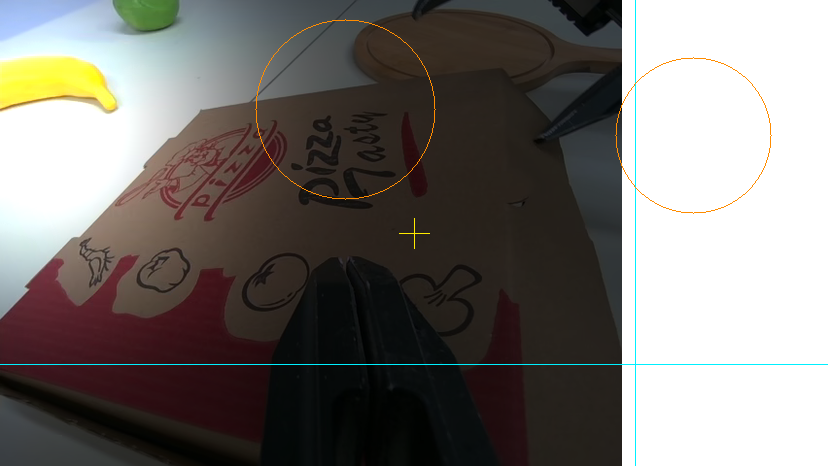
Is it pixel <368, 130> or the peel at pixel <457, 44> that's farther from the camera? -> the peel at pixel <457, 44>
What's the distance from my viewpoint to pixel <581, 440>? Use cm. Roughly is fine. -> 8 centimeters
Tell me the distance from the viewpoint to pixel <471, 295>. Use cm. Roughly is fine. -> 10 centimeters
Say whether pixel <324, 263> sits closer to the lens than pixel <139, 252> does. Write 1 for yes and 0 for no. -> 1
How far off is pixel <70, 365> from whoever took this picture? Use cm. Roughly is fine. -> 13 centimeters
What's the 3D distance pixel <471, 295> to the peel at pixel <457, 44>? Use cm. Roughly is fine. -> 36 centimeters
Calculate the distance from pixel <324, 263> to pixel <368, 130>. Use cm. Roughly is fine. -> 10 centimeters
